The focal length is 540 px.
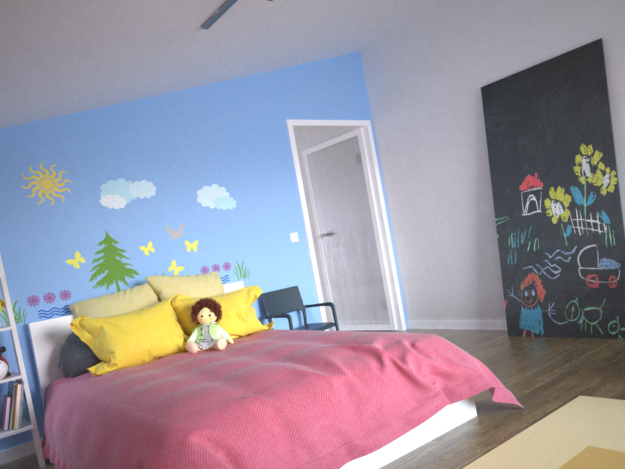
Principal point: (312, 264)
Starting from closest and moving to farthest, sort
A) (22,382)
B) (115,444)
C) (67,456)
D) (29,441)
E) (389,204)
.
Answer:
(115,444), (67,456), (22,382), (29,441), (389,204)

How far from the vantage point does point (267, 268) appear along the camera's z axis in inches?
179

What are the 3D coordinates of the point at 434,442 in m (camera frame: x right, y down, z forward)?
(0.55, 0.80, 2.43)

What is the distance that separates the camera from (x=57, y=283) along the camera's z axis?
355 cm

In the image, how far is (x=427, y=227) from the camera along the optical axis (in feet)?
16.7

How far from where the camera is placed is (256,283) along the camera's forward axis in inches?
175

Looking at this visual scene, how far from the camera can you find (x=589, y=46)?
3.69 metres

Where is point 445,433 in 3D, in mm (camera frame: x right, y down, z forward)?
(618, 787, 2517)

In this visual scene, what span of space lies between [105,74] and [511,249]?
10.3 feet

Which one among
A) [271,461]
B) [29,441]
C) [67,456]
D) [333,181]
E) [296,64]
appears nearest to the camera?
[271,461]

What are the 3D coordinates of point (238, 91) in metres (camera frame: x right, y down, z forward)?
(-0.61, -1.44, 4.52)

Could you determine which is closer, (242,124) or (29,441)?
(29,441)

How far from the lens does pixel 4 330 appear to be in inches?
121

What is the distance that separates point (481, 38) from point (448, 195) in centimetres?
130

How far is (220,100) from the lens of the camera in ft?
14.4

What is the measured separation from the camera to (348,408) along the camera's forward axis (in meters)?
2.16

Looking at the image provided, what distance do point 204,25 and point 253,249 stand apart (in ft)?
6.41

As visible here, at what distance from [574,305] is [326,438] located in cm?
261

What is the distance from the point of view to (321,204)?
236 inches

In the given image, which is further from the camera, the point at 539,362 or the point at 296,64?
the point at 296,64

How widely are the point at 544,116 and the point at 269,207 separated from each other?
2250 mm

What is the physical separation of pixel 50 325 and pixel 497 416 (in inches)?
106

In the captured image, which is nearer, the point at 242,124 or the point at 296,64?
the point at 242,124
